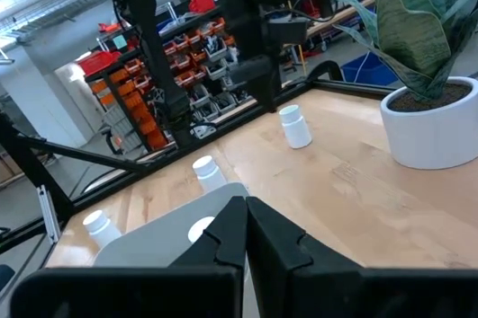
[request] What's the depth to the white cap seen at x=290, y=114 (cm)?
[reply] 50.0 centimeters
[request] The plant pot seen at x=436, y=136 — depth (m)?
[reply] 0.309 meters
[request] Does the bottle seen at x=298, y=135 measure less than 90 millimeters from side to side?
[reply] yes
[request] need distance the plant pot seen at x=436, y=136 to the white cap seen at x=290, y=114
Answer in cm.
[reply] 22.6 centimeters
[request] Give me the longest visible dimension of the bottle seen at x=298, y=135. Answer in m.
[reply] 0.077 meters
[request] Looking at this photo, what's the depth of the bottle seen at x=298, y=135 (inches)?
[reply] 20.1 inches
